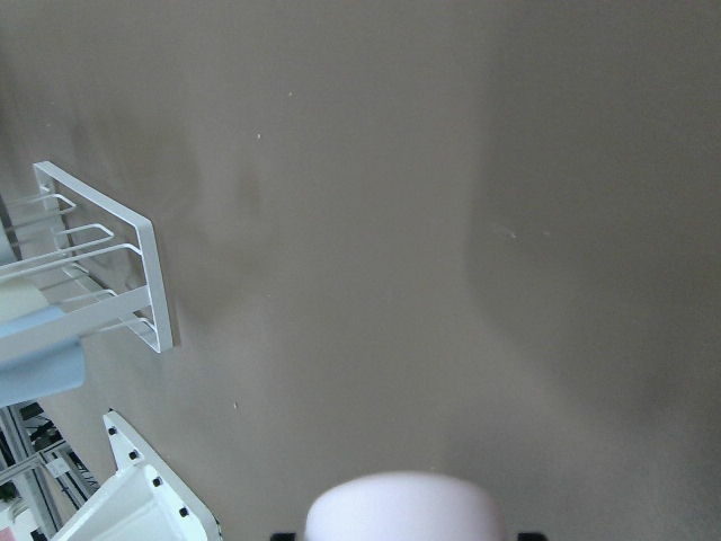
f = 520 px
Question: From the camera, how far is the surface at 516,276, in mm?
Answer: 211 mm

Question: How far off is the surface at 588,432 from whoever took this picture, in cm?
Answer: 21.2 cm

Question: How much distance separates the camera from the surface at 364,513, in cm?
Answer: 13.4 cm

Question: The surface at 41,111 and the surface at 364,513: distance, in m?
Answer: 0.559 m

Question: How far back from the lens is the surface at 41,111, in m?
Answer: 0.529 m

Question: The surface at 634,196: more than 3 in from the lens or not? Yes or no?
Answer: yes

